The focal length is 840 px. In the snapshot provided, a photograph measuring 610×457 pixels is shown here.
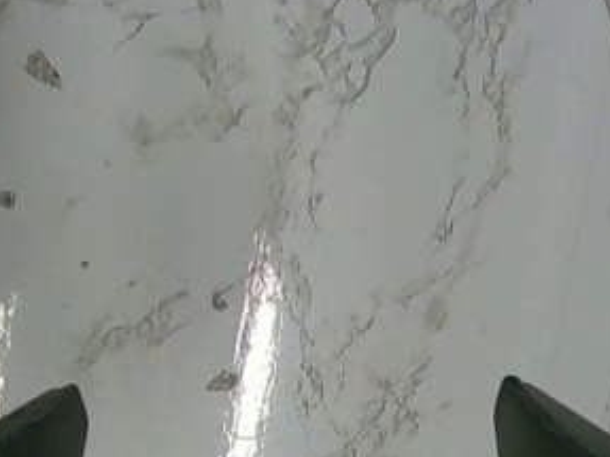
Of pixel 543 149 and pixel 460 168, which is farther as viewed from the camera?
pixel 543 149

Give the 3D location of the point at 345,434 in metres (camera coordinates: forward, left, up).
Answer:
(0.288, -0.014, -0.073)

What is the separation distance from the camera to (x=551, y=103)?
0.339m

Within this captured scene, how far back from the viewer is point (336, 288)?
10.96 inches

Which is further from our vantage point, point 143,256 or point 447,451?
point 447,451

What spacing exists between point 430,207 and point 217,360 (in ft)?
0.326

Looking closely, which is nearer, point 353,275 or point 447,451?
point 353,275

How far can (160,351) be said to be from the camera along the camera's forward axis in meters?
0.240

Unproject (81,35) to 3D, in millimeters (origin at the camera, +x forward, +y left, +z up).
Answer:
(218, 57, 49)

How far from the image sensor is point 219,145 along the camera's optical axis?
0.806ft

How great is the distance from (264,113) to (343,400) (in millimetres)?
102

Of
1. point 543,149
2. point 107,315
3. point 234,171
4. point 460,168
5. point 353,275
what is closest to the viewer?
point 107,315

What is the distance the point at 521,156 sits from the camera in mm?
330

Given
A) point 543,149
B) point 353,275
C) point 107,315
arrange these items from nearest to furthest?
point 107,315 → point 353,275 → point 543,149

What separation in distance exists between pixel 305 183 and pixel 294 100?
0.085 ft

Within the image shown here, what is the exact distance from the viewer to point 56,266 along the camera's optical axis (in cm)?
21.8

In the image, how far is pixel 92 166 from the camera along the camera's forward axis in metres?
0.222

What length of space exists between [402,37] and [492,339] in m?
0.124

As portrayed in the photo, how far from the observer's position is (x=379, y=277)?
0.951 feet

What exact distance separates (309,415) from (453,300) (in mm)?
76

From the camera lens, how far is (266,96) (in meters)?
0.254

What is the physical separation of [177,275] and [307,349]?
0.183 ft

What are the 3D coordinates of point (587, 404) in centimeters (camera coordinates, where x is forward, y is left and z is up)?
(37.9, -13.0, -8.2)
